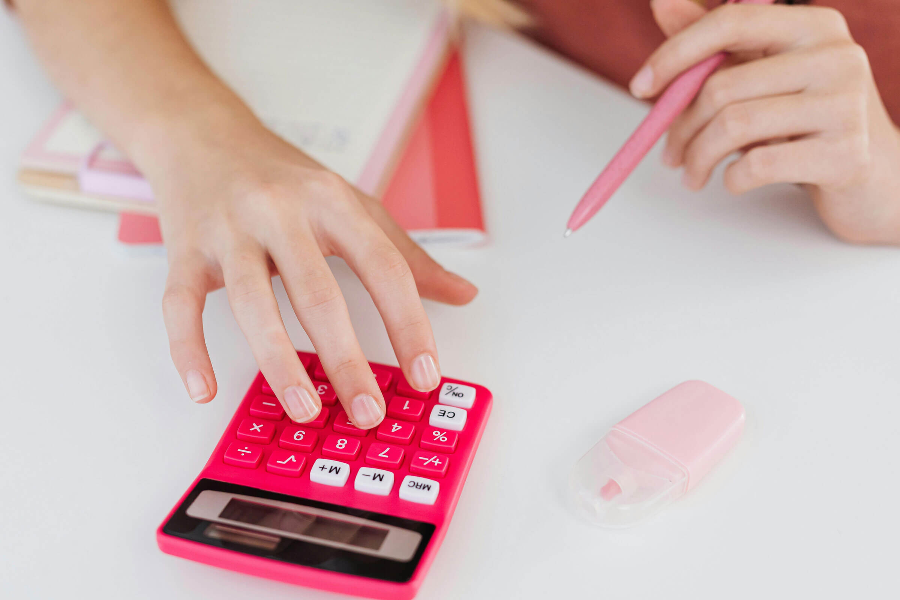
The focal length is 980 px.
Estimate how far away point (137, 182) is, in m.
0.447
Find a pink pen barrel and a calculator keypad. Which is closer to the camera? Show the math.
Pink pen barrel: pixel (644, 138), depth ≈ 40.8 cm
Calculator keypad: pixel (354, 444), depth ≈ 33.8 cm
Comparison: 33.8 < 40.8
Answer: calculator keypad
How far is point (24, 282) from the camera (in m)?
0.418
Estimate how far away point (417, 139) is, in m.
0.497
